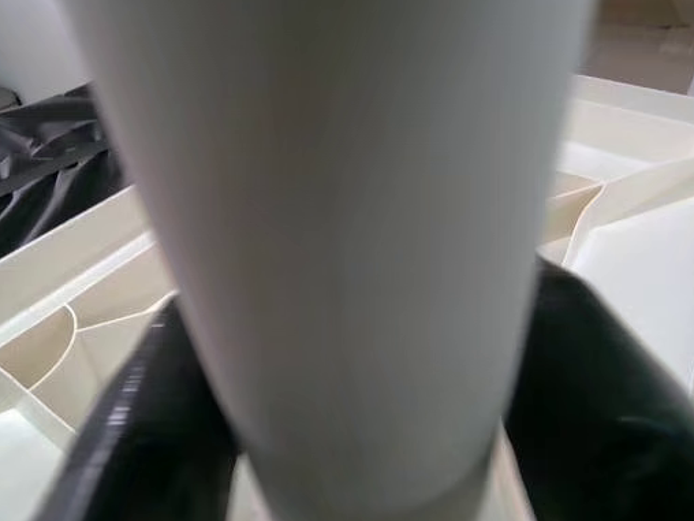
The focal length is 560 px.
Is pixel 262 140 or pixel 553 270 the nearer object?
pixel 262 140

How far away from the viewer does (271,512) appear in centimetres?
7.6

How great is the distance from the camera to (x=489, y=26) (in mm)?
48

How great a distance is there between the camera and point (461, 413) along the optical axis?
0.062 m

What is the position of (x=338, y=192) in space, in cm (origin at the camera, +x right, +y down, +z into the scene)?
(-0.1, -0.7, 5.3)

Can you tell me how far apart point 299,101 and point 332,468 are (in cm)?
4.0

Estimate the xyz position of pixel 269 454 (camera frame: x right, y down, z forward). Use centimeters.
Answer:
(-0.9, 2.2, 6.5)

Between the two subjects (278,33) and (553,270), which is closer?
(278,33)

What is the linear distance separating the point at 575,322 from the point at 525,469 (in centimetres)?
1.8

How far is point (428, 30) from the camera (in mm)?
46

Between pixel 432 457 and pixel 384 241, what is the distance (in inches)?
1.00

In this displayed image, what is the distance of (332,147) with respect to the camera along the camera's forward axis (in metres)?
0.050

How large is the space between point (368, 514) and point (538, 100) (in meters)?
0.050

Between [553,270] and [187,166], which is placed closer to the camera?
[187,166]

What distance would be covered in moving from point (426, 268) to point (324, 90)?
0.023 m

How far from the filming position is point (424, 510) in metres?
0.069

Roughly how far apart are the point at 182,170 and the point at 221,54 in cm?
1.4

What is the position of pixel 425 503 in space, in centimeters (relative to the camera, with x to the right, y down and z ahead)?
(0.9, 2.9, 6.8)

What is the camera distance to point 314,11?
0.044m

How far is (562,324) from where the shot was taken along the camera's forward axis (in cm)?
6.7

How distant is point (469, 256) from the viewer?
6.2 cm
